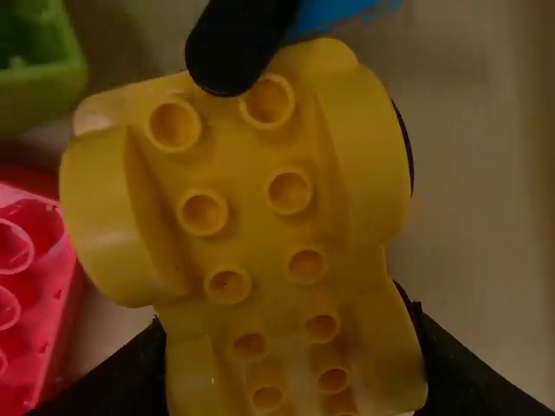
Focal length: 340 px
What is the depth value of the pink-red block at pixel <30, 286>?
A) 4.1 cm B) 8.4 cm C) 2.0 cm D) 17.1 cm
B)
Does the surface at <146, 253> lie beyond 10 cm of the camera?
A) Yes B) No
B)
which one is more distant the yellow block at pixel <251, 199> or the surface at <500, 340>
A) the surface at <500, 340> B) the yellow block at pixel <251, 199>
A)
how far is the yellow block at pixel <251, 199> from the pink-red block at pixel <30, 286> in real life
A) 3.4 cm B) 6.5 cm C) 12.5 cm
B)
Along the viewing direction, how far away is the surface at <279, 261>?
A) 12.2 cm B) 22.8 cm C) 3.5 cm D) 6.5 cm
D)
